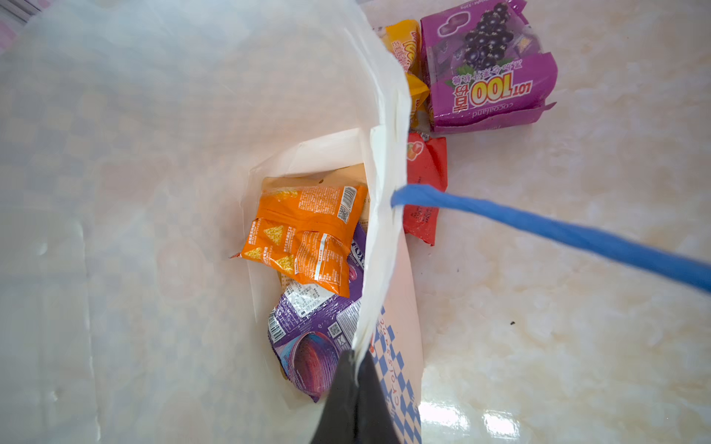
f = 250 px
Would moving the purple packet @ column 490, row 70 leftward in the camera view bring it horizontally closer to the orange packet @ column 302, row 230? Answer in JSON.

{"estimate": "yes"}

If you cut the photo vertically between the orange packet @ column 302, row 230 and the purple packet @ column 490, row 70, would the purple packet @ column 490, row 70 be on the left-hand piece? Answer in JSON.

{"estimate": "no"}

